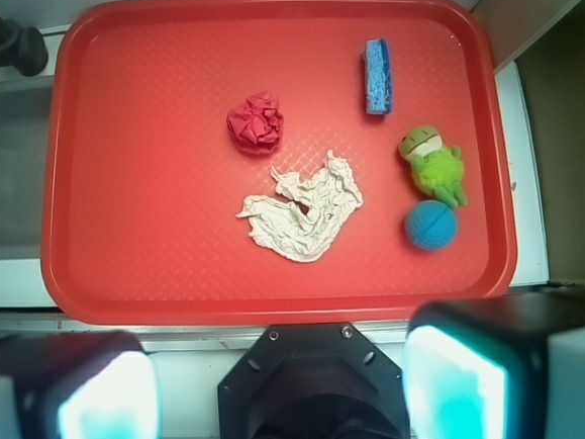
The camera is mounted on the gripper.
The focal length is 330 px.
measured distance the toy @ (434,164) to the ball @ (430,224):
5.0 cm
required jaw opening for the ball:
4.0 cm
